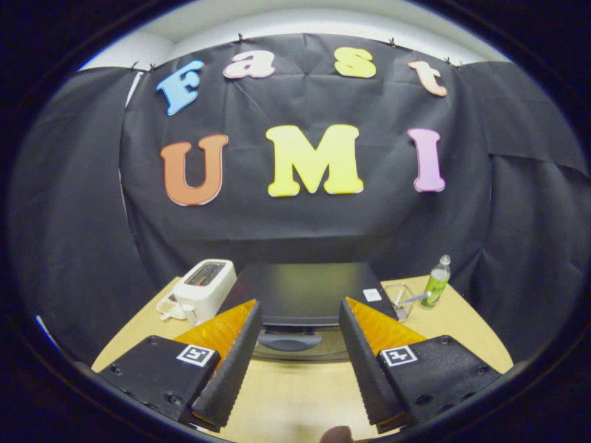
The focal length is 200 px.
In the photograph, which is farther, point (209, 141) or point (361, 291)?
point (209, 141)

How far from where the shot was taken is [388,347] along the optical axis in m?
0.07

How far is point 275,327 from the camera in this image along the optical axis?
267 millimetres

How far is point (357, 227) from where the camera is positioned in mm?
753

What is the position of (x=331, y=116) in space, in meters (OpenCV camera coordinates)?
(0.145, -0.503, 0.707)

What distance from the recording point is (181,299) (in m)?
0.38

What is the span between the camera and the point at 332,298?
0.33 metres

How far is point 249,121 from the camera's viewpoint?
707 millimetres

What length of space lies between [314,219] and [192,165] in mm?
574

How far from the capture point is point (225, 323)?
10.5cm

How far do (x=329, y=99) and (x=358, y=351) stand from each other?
92.4cm

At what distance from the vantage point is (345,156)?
28.58 inches

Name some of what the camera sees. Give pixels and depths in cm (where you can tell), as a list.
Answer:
- green-labelled clear plastic bottle (437, 282)
- boxy black toaster oven (300, 293): 35.0 cm
- glossy white toaster (205, 285): 41.7 cm
- pale wooden tabletop (286, 394)

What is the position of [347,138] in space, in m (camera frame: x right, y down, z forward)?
(0.206, -0.385, 0.717)

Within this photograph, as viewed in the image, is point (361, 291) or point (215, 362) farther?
point (361, 291)

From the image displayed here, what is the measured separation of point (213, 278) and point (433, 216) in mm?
906

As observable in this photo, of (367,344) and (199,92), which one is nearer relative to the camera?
(367,344)

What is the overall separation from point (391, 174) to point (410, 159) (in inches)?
5.03
